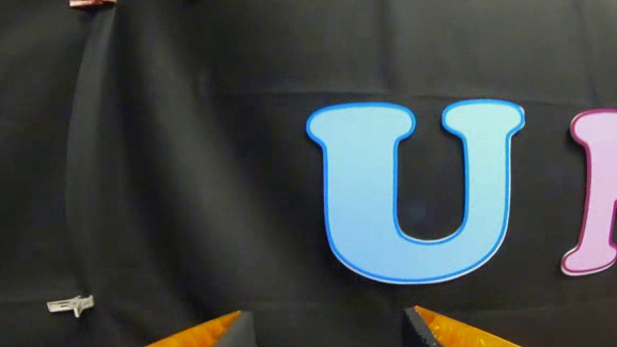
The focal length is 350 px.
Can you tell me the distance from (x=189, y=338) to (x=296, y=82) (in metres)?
0.482

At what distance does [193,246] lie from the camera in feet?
1.866

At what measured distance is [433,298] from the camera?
0.476 metres

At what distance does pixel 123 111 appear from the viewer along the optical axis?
1.995 feet

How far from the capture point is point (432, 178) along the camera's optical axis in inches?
18.91

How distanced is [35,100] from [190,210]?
416 mm

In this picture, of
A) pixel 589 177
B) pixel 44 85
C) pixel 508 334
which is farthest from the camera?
pixel 44 85

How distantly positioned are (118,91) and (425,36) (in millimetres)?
600

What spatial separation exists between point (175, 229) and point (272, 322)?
25.2cm

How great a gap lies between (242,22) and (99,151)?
16.01 inches

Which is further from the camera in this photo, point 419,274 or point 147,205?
point 147,205

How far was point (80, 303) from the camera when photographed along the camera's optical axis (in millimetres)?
554

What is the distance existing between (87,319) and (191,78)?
0.624 meters

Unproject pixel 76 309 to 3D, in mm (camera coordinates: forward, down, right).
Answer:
(538, 327, -482)

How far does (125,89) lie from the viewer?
0.607 metres

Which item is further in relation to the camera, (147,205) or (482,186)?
(147,205)

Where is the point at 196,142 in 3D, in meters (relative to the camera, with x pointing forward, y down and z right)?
(0.572, -0.059, -0.197)

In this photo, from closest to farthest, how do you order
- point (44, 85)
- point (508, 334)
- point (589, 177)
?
point (589, 177), point (508, 334), point (44, 85)

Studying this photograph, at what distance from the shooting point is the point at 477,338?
0.343 feet

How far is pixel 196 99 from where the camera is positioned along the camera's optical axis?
1.899 feet

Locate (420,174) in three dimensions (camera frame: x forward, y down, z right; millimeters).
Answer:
(485, 3, 165)

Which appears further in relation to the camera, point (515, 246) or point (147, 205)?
point (147, 205)

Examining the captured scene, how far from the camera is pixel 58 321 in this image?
505 mm
